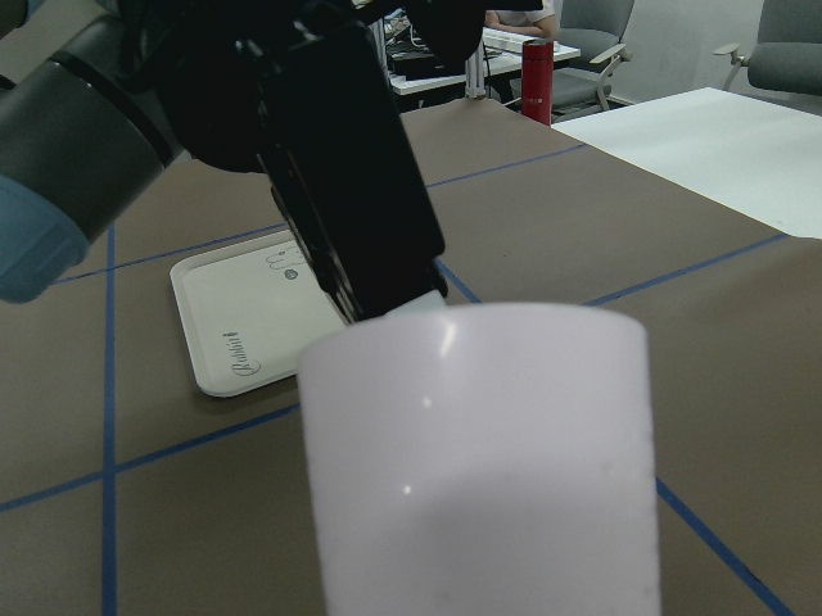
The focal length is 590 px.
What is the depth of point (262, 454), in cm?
51.9
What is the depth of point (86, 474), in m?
0.52
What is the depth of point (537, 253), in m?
0.76
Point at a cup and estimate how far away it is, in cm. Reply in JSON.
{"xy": [532, 526], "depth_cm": 14.1}
